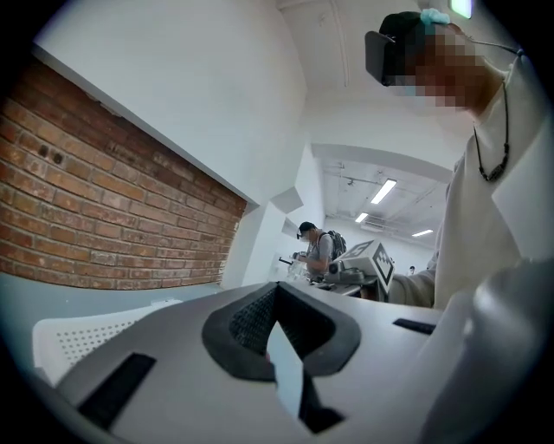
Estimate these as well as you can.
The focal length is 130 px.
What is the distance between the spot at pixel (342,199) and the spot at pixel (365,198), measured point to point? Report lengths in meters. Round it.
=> Estimated: 0.81 meters.
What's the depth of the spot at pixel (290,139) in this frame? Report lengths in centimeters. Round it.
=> Approximately 108 centimeters.
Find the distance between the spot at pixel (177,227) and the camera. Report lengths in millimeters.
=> Close to 591 millimeters.
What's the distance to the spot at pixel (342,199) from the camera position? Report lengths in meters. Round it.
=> It's 4.24 meters away.
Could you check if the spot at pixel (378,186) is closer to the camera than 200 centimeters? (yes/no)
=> No.
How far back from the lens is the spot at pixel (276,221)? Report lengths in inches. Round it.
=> The spot at pixel (276,221) sits about 47 inches away.
